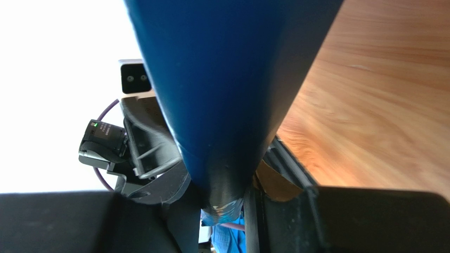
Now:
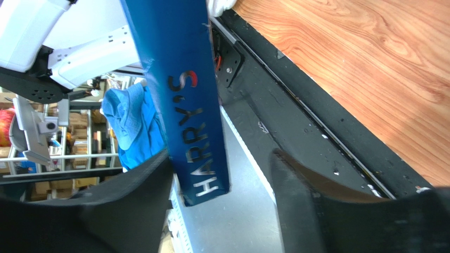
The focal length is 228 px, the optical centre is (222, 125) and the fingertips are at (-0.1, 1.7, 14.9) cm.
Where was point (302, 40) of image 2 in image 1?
[315, 152]
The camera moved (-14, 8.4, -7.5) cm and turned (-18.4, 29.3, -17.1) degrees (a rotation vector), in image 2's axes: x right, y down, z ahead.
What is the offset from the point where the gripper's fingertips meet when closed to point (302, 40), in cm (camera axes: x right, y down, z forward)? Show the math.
Same point in image 1: (315, 152)
Lens distortion: small
Corrected for the turn = (315, 152) rotated by (18.4, -29.3, 17.1) degrees = (194, 86)
Shift in x = 194 - 302 = -108 px
Pixels from centre = 194 - 222 = -28 px
Depth = (focal length · move right - pixels from centre · move ahead) / shift = (228 · (-14) - (-28) · (-7.5)) / (-108) = (-3192 - 210) / (-108) = -3402 / (-108) = 31.5 cm
Right of the camera ≈ 11.3 cm
Down from the camera ≈ -11.9 cm
From the fingertips = (right, down, depth) - fingertips = (11.3, -11.9, 31.5) - (-0.1, 1.7, 14.9) = (11.4, -13.6, 16.6) cm
Would closing now pinch that exact spot? no
